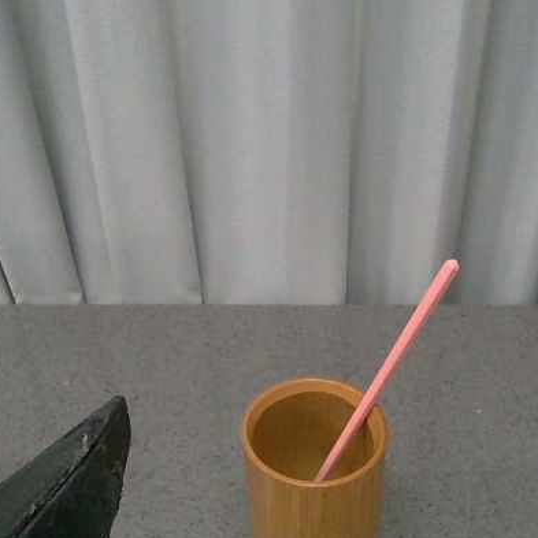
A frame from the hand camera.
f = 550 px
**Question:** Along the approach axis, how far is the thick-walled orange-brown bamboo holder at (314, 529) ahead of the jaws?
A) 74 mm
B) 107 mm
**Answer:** B

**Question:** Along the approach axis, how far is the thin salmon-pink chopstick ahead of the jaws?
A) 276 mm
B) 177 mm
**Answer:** B

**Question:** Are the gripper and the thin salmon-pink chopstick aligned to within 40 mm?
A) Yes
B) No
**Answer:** B

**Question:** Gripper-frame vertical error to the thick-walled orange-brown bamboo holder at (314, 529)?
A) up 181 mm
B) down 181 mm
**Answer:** B

